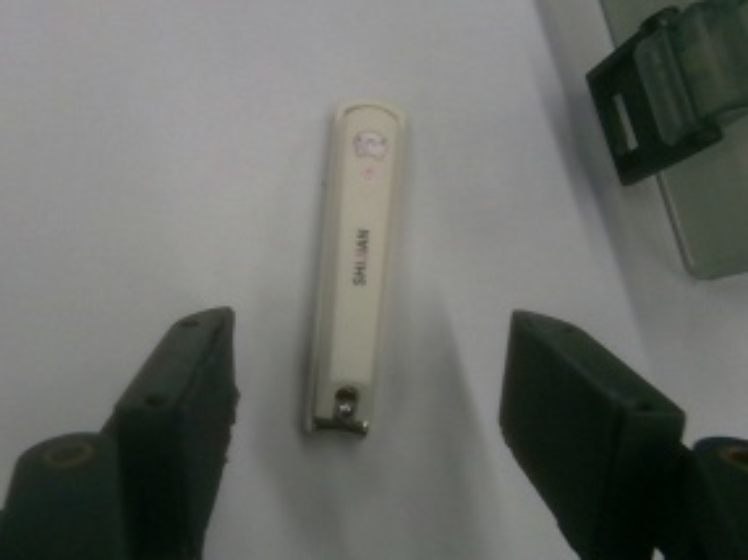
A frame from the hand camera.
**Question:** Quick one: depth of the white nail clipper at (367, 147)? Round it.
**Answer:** approximately 12cm

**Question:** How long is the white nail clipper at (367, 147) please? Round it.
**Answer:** approximately 7cm

